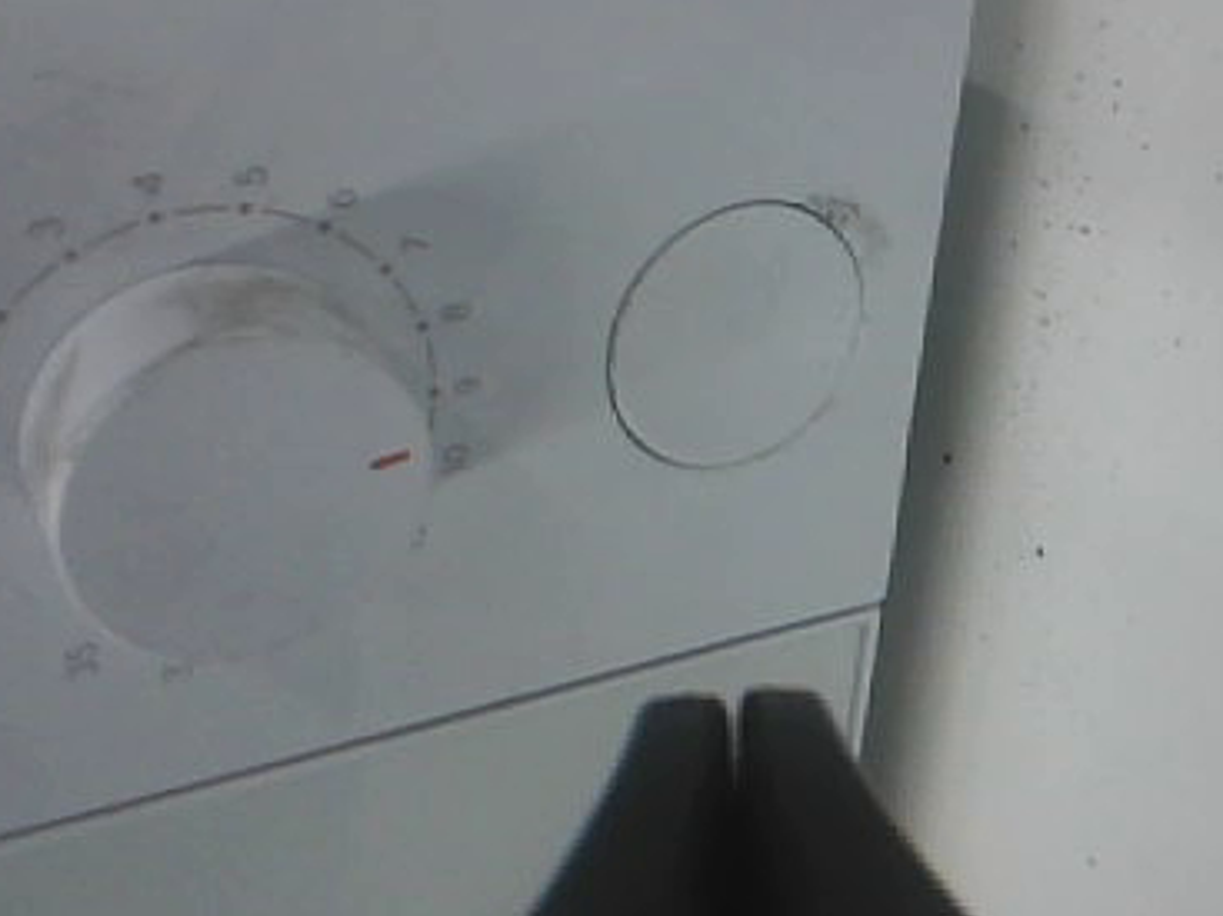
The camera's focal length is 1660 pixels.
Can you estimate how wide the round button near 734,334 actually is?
roughly 3.5 cm
